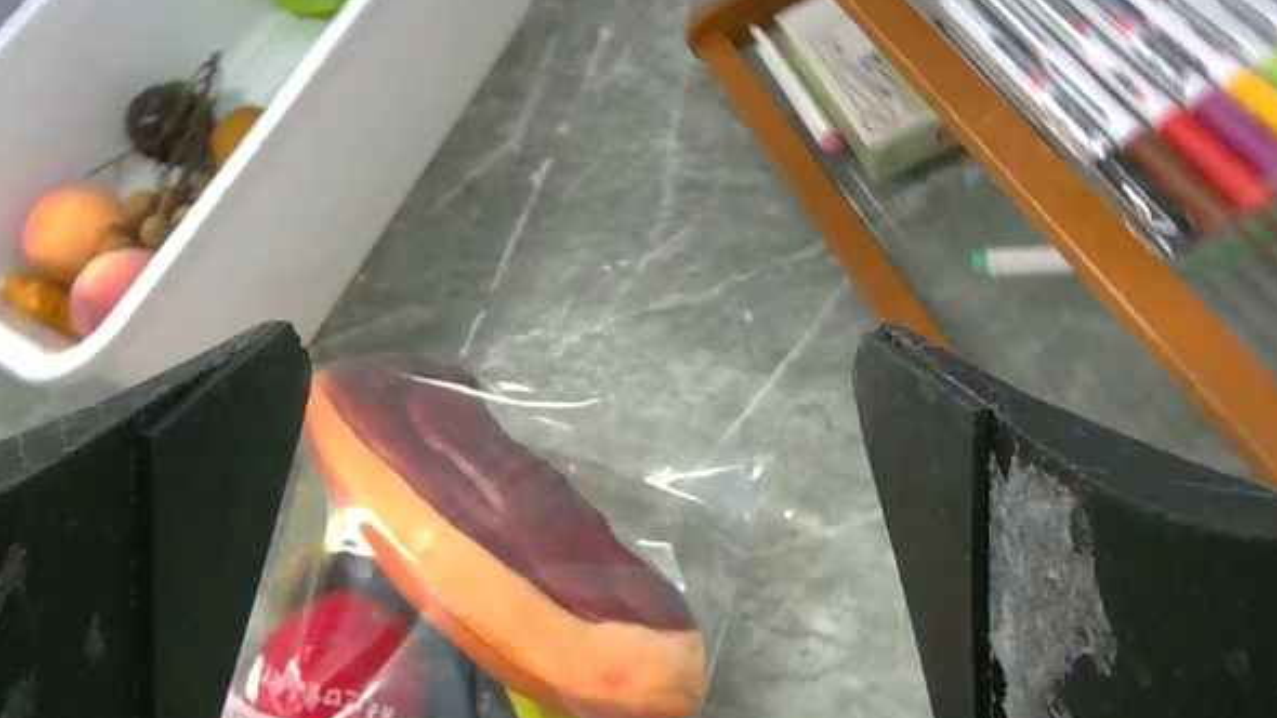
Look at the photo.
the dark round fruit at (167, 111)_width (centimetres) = 6.6
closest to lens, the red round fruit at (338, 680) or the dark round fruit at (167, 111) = red round fruit
